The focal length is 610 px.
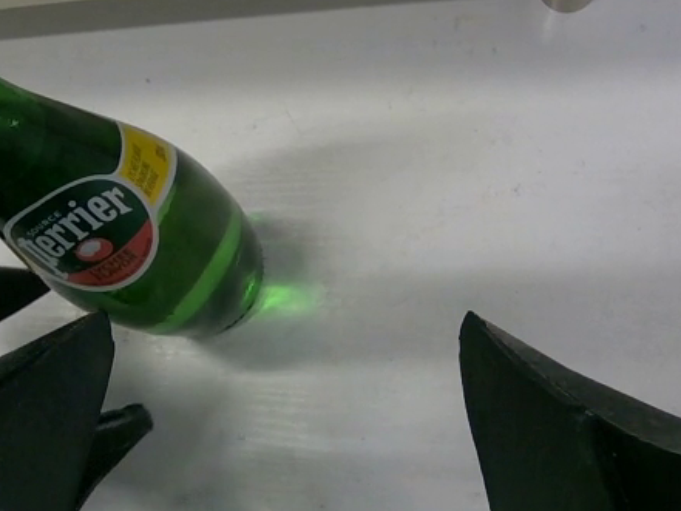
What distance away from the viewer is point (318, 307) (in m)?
0.272

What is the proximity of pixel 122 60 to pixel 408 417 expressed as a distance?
0.783ft

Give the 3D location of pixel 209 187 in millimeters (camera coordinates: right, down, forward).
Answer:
(-47, -24, 214)

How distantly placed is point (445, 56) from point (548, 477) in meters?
0.237

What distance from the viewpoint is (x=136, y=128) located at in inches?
7.34

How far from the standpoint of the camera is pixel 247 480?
0.845 feet

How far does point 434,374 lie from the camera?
25.7cm

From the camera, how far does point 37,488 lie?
0.107m

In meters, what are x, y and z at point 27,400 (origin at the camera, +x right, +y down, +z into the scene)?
(-0.055, 0.026, 0.103)

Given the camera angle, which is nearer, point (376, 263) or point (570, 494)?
point (570, 494)

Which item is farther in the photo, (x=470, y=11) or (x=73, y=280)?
(x=470, y=11)

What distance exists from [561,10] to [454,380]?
17.9 cm

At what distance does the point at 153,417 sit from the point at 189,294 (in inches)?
3.58

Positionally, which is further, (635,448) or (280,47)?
(280,47)

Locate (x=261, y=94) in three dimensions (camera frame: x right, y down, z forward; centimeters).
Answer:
(-4.0, -8.1, 30.5)

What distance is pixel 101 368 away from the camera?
0.457 feet

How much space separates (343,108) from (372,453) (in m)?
0.159

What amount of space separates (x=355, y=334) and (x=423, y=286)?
0.036m

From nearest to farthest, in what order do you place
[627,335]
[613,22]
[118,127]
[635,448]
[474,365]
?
[635,448]
[474,365]
[118,127]
[627,335]
[613,22]

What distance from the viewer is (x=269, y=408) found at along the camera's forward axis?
0.866ft

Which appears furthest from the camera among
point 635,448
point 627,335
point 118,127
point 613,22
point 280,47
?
point 280,47

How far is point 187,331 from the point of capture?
0.783 ft

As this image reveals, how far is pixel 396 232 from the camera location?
0.904 ft
